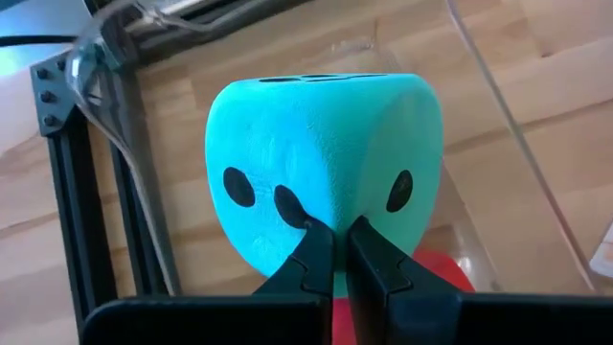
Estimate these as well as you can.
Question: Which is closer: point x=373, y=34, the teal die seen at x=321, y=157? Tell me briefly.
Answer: It's the teal die seen at x=321, y=157.

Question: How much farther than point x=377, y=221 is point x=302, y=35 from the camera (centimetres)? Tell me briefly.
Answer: Close to 13 centimeters.

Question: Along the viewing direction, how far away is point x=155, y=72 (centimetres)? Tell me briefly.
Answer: Maybe 25 centimeters.

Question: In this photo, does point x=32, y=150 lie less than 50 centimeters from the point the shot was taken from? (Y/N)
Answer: Y

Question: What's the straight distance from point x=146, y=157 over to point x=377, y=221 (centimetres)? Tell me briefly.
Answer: Roughly 21 centimeters.

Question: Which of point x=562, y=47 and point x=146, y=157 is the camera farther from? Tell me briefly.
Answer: Point x=146, y=157 sits farther back.

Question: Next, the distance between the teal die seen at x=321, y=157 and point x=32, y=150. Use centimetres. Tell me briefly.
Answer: It's about 31 centimeters.

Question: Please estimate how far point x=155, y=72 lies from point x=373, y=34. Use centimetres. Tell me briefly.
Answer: 17 centimeters

